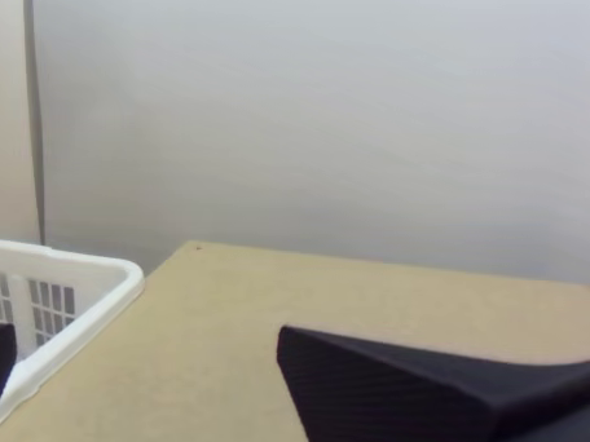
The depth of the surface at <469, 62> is 60.1 cm.
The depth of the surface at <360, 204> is 68.9 cm.
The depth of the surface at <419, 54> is 61.0 cm.
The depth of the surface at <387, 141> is 65.6 cm.
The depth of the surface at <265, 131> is 67.8 cm.
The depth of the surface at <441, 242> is 68.6 cm.
